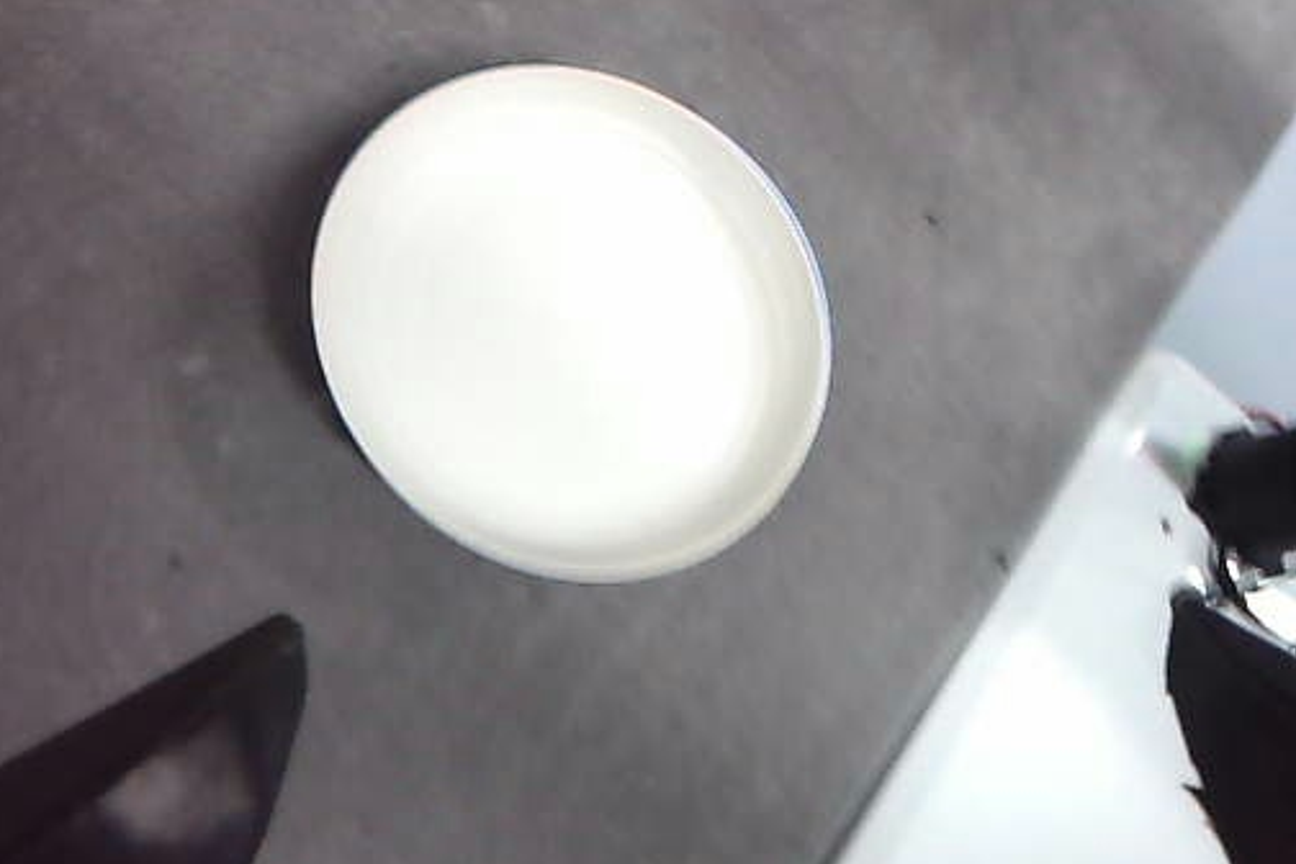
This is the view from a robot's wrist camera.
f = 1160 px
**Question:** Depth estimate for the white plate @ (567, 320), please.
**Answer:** 467 mm

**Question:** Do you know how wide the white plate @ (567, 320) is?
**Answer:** 207 mm

